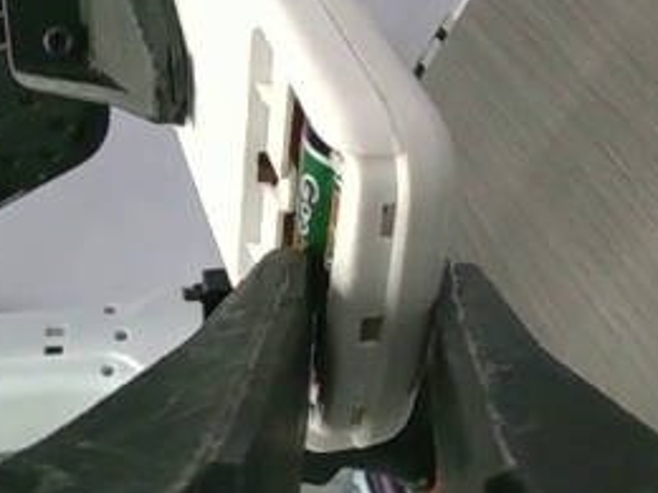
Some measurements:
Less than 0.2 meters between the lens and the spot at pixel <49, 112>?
no

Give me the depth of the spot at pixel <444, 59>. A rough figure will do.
about 70 centimeters

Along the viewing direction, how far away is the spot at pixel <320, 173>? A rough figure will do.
about 13 centimeters

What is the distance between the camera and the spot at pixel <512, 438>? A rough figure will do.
about 8 centimeters

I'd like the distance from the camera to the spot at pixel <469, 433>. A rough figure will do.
about 10 centimeters

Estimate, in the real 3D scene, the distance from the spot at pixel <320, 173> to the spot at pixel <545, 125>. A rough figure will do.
about 48 centimeters

